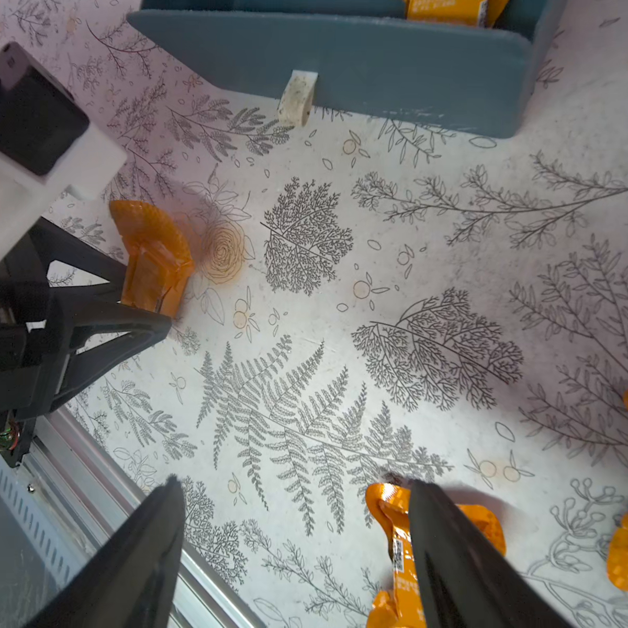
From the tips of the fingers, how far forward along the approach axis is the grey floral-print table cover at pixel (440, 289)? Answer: 93 mm
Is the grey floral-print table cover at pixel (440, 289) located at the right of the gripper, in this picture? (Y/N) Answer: Y
